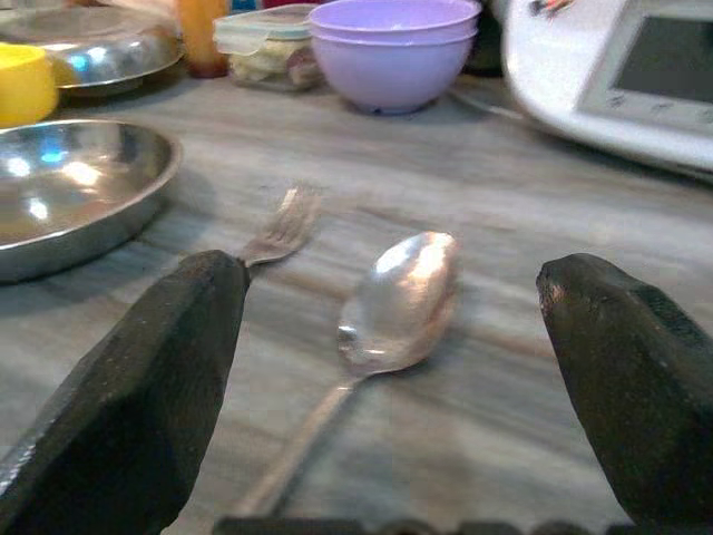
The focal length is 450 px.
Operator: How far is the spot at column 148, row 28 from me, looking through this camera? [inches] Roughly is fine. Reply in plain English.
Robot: 18 inches.
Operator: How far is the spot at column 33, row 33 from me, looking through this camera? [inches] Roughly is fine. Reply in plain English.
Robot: 17 inches.
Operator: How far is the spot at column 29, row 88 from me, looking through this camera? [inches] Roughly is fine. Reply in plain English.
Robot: 14 inches.
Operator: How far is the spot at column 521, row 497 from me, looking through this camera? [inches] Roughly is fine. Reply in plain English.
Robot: 5 inches.
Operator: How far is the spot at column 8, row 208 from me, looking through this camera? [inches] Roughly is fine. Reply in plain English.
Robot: 10 inches.
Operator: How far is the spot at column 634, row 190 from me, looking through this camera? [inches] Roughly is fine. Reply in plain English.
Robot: 11 inches.
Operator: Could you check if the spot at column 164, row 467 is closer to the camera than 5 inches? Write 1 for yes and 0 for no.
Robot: 1
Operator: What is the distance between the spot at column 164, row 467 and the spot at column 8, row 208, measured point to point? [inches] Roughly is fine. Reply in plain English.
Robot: Roughly 11 inches.
